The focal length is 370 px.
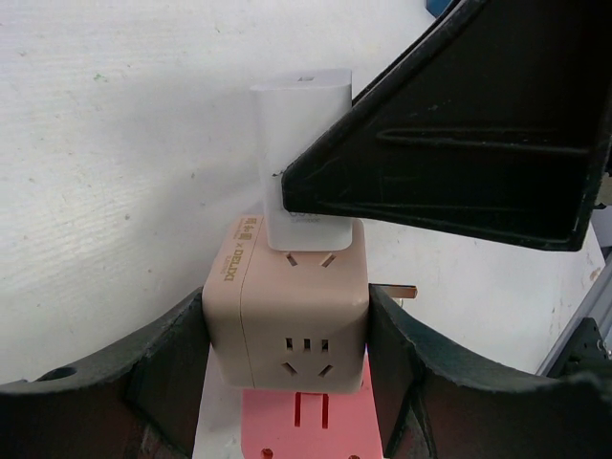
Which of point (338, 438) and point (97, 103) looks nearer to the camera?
point (338, 438)

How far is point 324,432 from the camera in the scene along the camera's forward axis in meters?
0.165

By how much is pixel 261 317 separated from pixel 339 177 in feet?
0.174

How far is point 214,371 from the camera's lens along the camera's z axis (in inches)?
8.06

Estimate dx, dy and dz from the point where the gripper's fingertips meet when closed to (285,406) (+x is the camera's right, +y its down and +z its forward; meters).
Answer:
(-0.004, 0.054, 0.019)

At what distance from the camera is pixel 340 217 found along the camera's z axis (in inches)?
4.88

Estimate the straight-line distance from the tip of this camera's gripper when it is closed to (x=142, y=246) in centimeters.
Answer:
9.3

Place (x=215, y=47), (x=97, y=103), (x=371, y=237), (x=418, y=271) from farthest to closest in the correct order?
(x=418, y=271) → (x=371, y=237) → (x=215, y=47) → (x=97, y=103)

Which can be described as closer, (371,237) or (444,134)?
(444,134)

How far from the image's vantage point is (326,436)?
0.542 ft

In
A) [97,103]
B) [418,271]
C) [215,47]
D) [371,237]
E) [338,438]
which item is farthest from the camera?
[418,271]

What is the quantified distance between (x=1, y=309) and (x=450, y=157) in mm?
186

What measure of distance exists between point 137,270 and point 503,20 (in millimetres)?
183

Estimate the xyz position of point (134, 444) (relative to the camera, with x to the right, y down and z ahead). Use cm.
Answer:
(-3.7, 4.4, 7.6)

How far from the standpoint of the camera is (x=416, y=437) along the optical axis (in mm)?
82

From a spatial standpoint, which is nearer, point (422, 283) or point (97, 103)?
point (97, 103)

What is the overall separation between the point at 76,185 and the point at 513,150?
0.187 m

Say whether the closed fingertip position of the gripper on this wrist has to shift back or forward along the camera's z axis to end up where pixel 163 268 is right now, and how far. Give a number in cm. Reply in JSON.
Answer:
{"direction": "forward", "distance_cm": 4.9}

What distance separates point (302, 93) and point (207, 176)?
130 millimetres

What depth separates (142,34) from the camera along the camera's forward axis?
20.8cm

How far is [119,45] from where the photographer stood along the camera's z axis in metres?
0.200

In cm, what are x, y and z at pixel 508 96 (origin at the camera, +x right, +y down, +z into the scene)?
(4.4, -3.1, 8.4)

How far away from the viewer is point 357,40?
0.310m

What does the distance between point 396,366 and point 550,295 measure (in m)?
0.436

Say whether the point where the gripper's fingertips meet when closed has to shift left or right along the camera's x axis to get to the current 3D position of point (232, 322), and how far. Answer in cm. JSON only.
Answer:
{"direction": "left", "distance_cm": 1.8}

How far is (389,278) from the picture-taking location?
292 mm

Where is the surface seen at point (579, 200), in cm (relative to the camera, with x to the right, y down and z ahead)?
(6.1, -0.7, 8.4)
